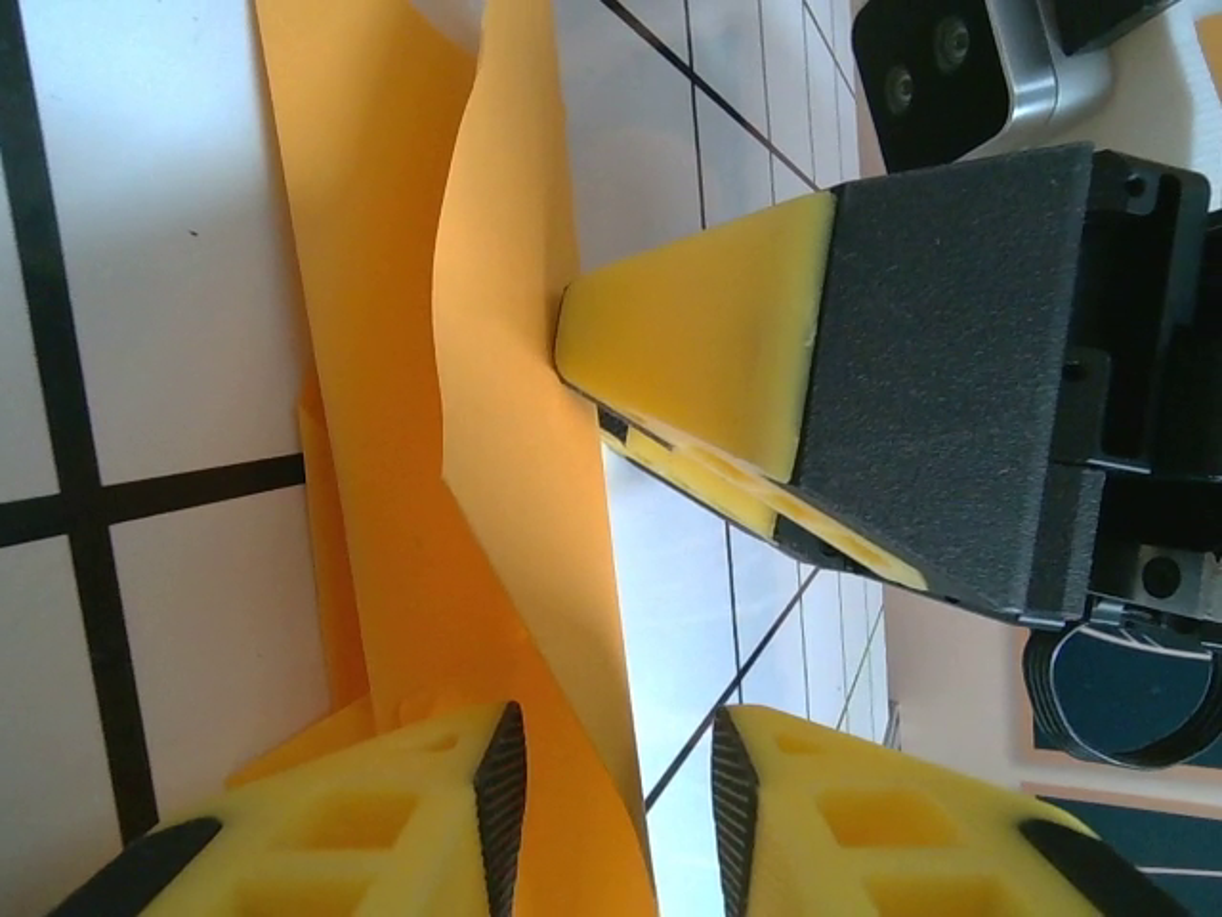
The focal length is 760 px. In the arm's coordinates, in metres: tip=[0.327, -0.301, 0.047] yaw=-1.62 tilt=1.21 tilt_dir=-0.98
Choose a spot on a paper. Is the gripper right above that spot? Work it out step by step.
Paper: at (482, 593)
Going straight down, the gripper lands at: (394, 713)
Offset right in the picture ≈ 0.017 m
Offset up in the picture ≈ 0.017 m
Picture right, in the arm's axes = (cos(yaw), sin(yaw)) = (cos(-1.62), sin(-1.62)) = (-0.049, -0.999)
Picture up, in the arm's axes = (-sin(yaw), cos(yaw)) = (0.999, -0.049)
Move = offset right × picture right + offset up × picture up = 0.017 × (-0.049, -0.999) + 0.017 × (0.999, -0.049) = (0.016, -0.018) m
Target = tip + move = (0.327, -0.301) + (0.016, -0.018) = (0.343, -0.319) m
Length of the move = √(0.016² + (-0.018)²) = 0.024 m
Lined up (within 0.02 m)? 0.024 ≥ 0.02, so no
